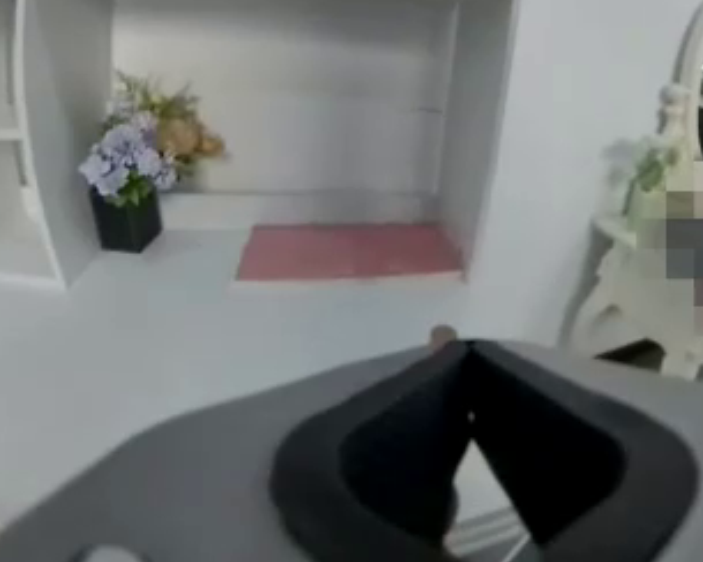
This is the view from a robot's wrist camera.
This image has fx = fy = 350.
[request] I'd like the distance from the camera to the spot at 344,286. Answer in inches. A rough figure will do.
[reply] 23 inches
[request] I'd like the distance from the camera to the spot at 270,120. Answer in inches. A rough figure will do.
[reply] 25 inches
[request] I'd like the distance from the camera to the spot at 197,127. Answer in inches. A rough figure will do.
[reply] 24 inches
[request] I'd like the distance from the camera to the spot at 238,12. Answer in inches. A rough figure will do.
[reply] 20 inches
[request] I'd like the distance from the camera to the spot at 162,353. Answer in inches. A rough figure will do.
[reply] 18 inches
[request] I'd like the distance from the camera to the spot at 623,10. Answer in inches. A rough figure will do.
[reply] 19 inches
